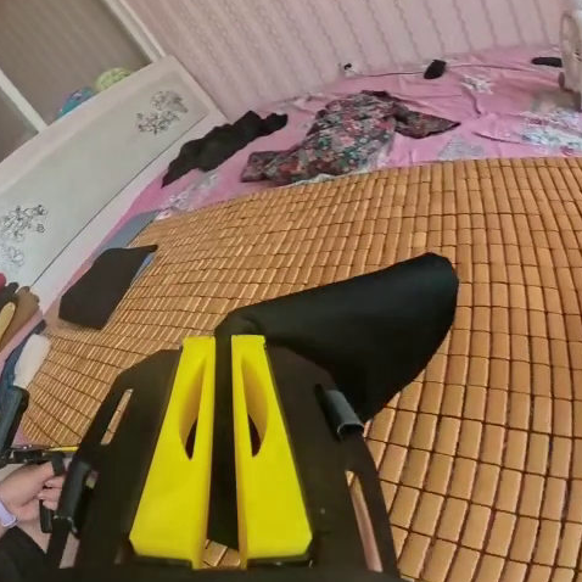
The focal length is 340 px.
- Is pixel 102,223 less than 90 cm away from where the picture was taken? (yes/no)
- no
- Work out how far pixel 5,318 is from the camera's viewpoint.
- 70 cm
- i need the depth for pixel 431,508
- 26 cm
